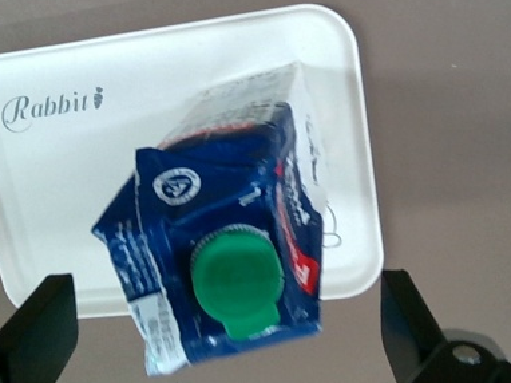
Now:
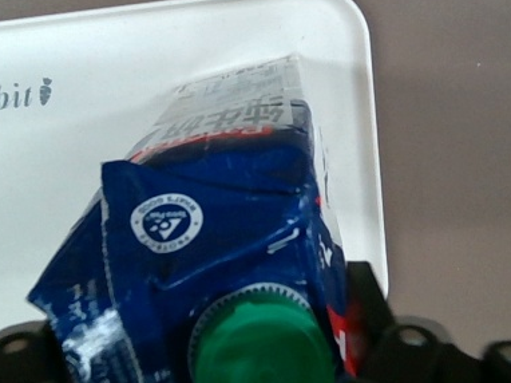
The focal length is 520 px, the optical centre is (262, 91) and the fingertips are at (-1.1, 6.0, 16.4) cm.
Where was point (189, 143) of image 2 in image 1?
[195, 136]
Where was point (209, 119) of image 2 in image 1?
[214, 118]
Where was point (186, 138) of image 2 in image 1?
[195, 132]
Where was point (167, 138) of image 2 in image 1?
[183, 132]
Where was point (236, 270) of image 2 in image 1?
[220, 215]
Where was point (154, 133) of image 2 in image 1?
[177, 128]
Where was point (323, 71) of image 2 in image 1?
[321, 75]
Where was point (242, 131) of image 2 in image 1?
[232, 126]
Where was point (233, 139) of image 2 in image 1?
[224, 132]
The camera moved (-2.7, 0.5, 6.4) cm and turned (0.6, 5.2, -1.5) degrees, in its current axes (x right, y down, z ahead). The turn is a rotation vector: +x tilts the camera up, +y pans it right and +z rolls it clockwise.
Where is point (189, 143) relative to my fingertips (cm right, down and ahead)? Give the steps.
Match in image 1: (195, 136)
Lens distortion: small
Corrected for the turn = (195, 136) rotated by (-0.6, -5.2, 1.5) degrees = (145, 140)
Shift in x = 145 - 189 = -44 px
Pixels from centre = 145 - 262 = -117 px
Depth = (focal length · move right - pixels from centre · move ahead) / shift = (520 · (-2.7) - (-117) · 6.4) / (-44) = (-1404 - (-748.8)) / (-44) = -655.2 / (-44) = 14.9 cm
Right of the camera = (x - centre x) · depth / focal length = (189 - 262) · 14.9 / 520 = -2.1 cm
Down from the camera = (y - centre y) · depth / focal length = (143 - 91) · 14.9 / 520 = 1.5 cm
From the fingertips = (right, down, depth) - fingertips = (-2.1, 1.5, 14.9) - (-1.1, 6.0, 16.4) = (-1.0, -4.5, -1.5) cm
Between the fingers? no
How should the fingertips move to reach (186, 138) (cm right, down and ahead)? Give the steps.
Match in image 1: (195, 132)
Lens distortion: small
Corrected for the turn = (195, 132) rotated by (-0.6, -5.2, 1.5) degrees = (145, 136)
Shift in x = 145 - 186 = -41 px
Pixels from centre = 145 - 262 = -117 px
Depth = (focal length · move right - pixels from centre · move ahead) / shift = (520 · (-2.7) - (-117) · 6.4) / (-41) = (-1404 - (-748.8)) / (-41) = -655.2 / (-41) = 16.0 cm
Right of the camera = (x - centre x) · depth / focal length = (186 - 262) · 16.0 / 520 = -2.3 cm
Down from the camera = (y - centre y) · depth / focal length = (138 - 91) · 16.0 / 520 = 1.4 cm
From the fingertips = (right, down, depth) - fingertips = (-2.3, 1.4, 16.0) - (-1.1, 6.0, 16.4) = (-1.2, -4.6, -0.4) cm
Between the fingers? no
